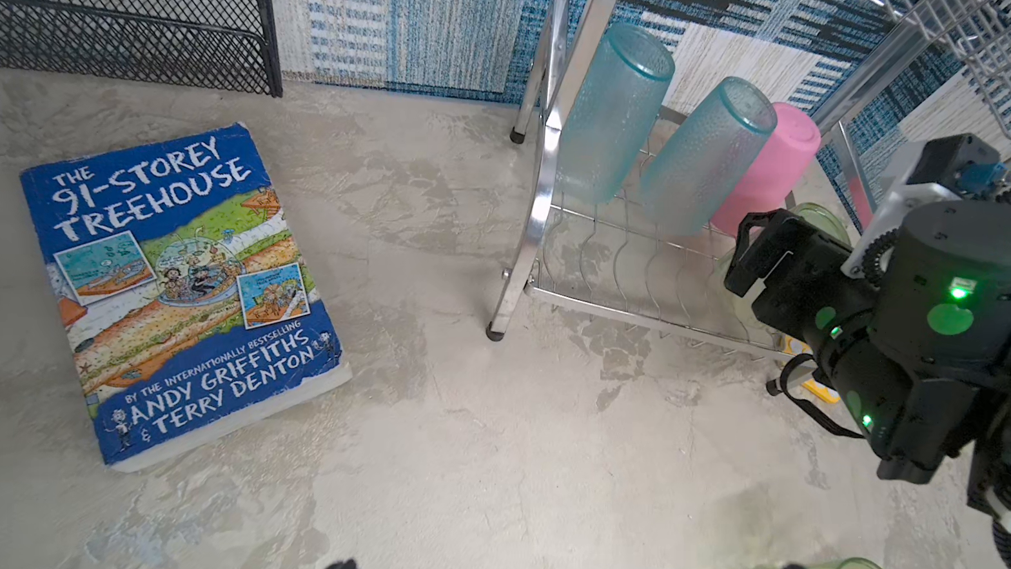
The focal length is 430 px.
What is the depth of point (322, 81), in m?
0.435
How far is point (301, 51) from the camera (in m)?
0.408
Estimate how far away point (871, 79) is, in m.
0.659
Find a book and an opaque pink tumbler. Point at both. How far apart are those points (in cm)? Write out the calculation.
Book: at (201, 335), depth ≈ 27.1 cm
Opaque pink tumbler: at (786, 155), depth ≈ 38.6 cm
Offset across the image ≈ 45.1 cm
Depth offset = 38.6 - 27.1 = 11.5 cm
Distance = sqrt(offset across the image^2 + depth offset^2) = sqrt(45.1^2 + 11.5^2) = 46.5 cm
